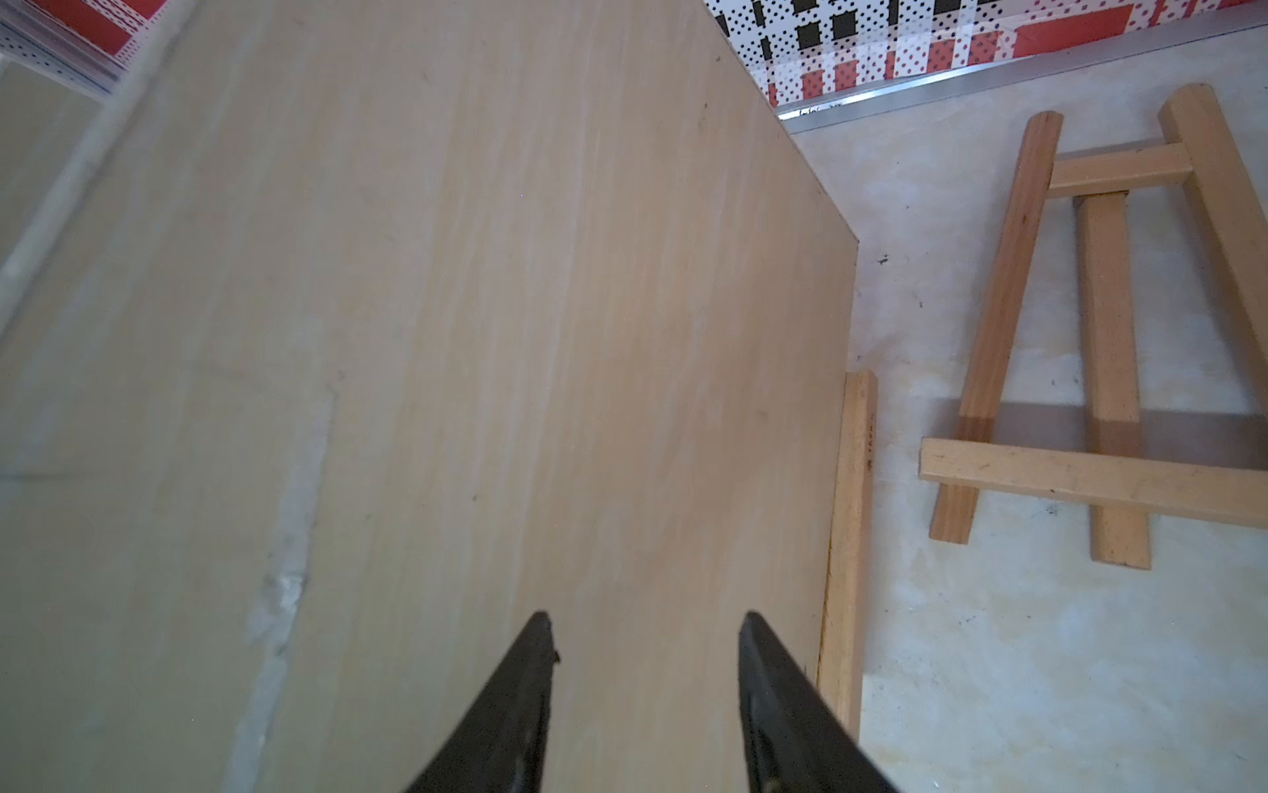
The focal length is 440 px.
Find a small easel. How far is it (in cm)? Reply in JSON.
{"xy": [1129, 486], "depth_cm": 21.5}
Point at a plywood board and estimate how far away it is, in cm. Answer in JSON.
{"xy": [429, 334], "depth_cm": 10.6}
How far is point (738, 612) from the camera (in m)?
0.201
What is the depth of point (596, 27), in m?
0.141
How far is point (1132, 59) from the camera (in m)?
0.319
